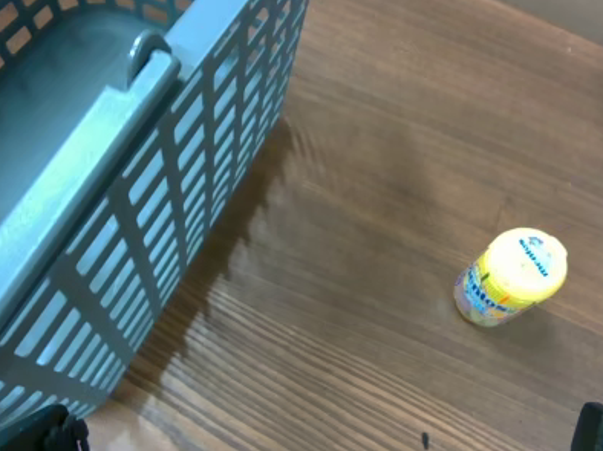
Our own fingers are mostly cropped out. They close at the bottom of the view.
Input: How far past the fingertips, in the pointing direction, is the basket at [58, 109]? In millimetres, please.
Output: About 378 millimetres
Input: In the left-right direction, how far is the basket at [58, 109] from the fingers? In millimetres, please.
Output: Left by 238 millimetres
